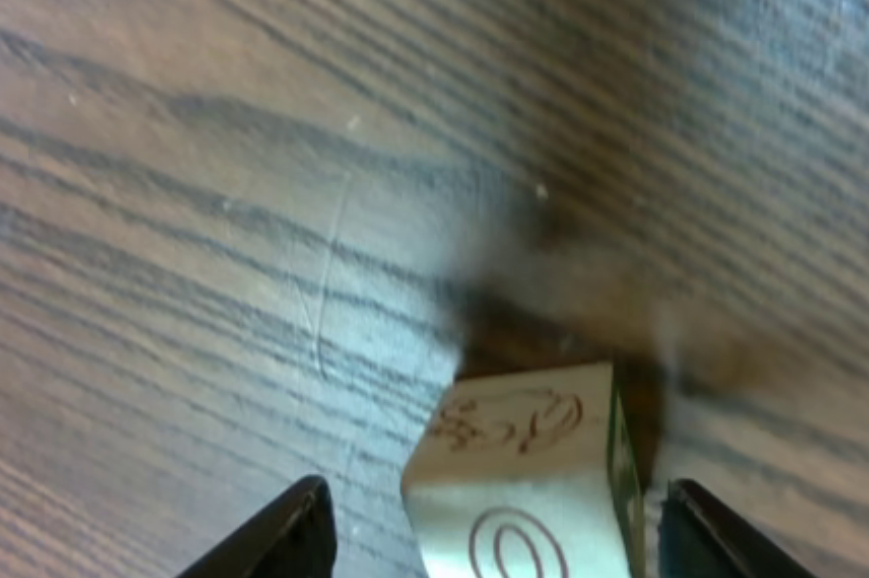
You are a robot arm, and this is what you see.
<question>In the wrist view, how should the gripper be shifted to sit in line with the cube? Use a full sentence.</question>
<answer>The gripper is lined up with the cube once it moves 0.1 in right and 0.4 in up.</answer>
